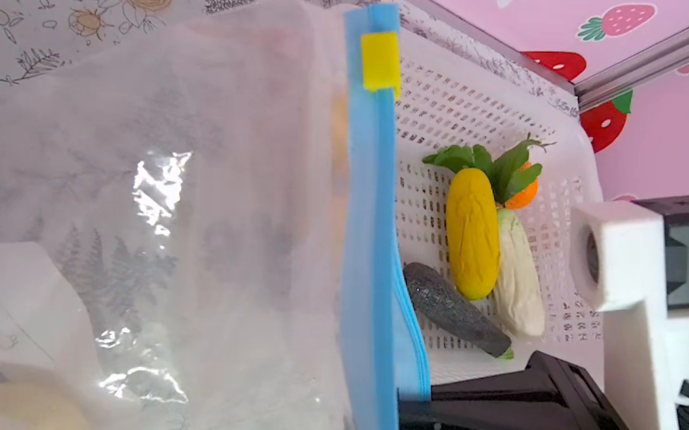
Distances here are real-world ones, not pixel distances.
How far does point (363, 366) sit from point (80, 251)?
288 millimetres

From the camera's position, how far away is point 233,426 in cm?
35.8

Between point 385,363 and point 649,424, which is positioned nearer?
point 385,363

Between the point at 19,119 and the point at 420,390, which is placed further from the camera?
the point at 19,119

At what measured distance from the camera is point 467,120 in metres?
0.491

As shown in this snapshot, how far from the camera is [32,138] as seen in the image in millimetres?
336

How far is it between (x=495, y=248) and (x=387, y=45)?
41.1 centimetres

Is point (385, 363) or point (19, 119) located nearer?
point (385, 363)

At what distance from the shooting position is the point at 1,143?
0.326m

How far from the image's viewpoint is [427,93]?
17.75 inches

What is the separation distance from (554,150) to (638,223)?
0.415m

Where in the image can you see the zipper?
[372, 244]

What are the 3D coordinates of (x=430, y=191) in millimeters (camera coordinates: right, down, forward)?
(90, -21, 521)

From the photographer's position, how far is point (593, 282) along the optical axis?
0.537 feet

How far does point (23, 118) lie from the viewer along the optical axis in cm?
33.6

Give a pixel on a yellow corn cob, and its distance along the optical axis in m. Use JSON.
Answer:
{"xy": [471, 244], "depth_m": 0.478}

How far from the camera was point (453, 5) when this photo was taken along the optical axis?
0.639 meters

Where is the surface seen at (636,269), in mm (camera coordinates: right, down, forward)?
(91, 16, 149)

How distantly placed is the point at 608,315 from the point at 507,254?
1.123 ft
